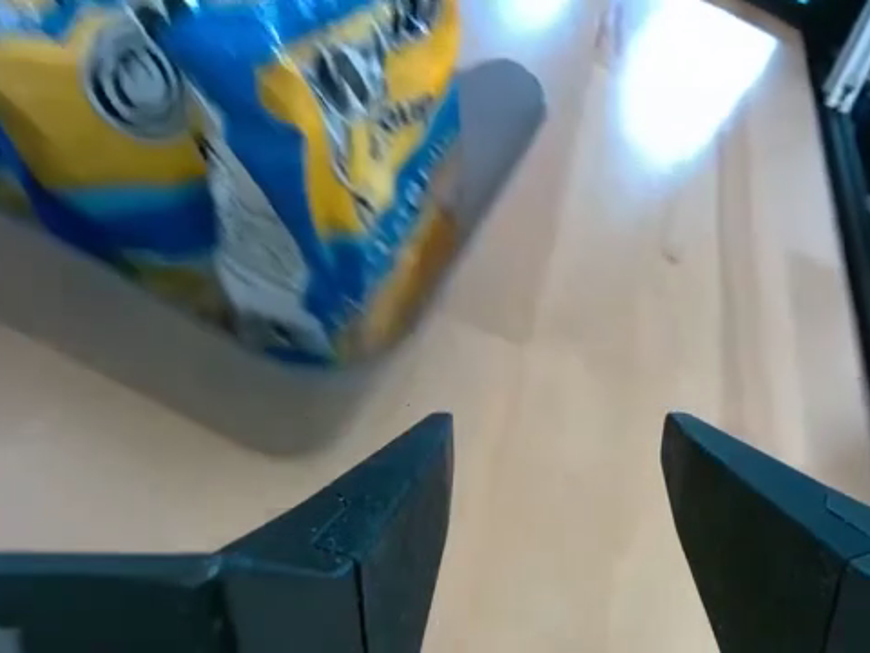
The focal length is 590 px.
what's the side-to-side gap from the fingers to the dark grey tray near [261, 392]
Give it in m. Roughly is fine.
left 0.09 metres
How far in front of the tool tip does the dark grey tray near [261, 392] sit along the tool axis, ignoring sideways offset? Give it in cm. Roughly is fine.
8 centimetres
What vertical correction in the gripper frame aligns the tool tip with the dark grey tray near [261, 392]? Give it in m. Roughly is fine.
down 0.03 metres
